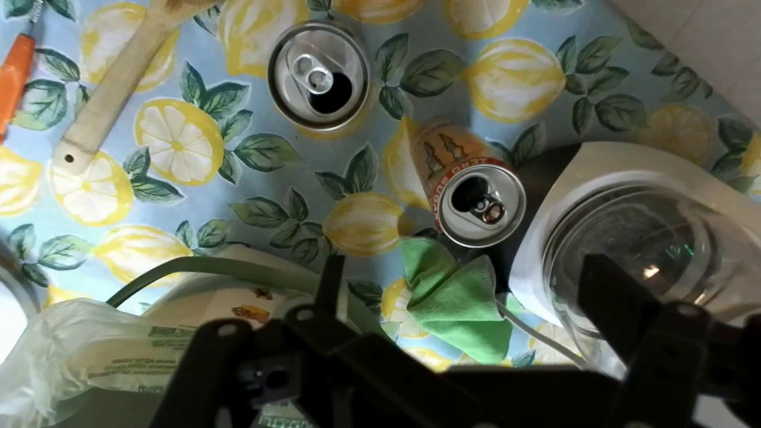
closest to cam between the wooden fork-spoon and the orange can? Tell me briefly. -> The orange can, I think.
The orange can width (cm)? Tell me briefly. -> About 5.3 centimetres across.
